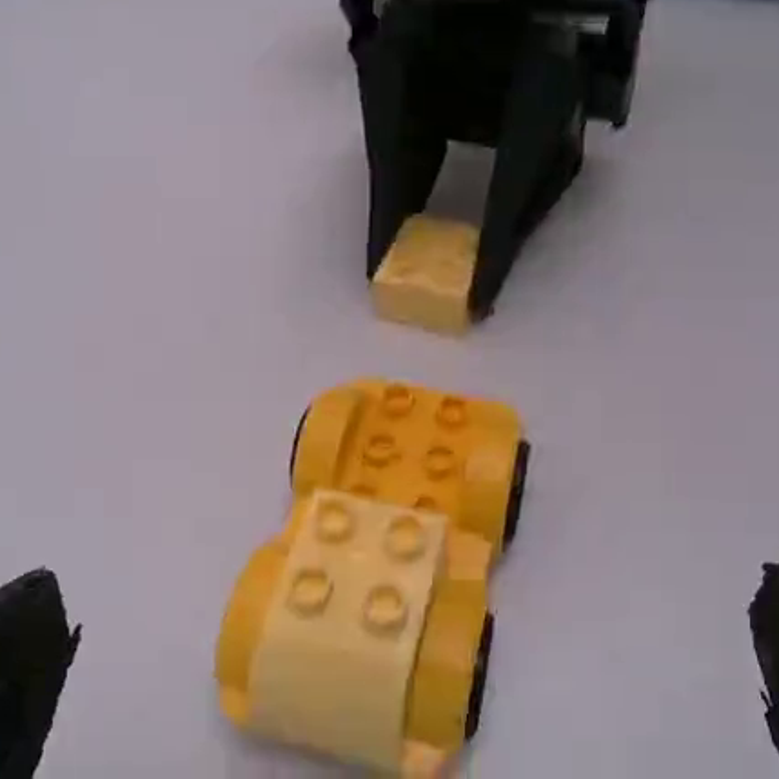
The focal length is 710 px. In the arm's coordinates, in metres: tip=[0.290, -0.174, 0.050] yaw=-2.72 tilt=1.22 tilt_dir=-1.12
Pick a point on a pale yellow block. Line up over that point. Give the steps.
Pale yellow block: at (342, 625)
Going straight down, the gripper lands at: (443, 747)
Error right in the picture ~ -0.019 m
Error up in the picture ~ 0.018 m
Picture right, in the arm's axes = (cos(yaw), sin(yaw)) = (cos(-2.72), sin(-2.72)) = (-0.912, -0.409)
Picture up, in the arm's axes = (-sin(yaw), cos(yaw)) = (0.409, -0.912)
Move = error right * picture right + error up * picture up = -0.019 * (-0.912, -0.409) + 0.018 * (0.409, -0.912) = (0.025, -0.009) m
Goal = tip + move = (0.290, -0.174) + (0.025, -0.009) = (0.315, -0.183) m
Length of the move = sqrt(0.025**2 + (-0.009)**2) = 0.027 m
Lined up to begin with (within 0.02 m)? 0.027 >= 0.02, so no
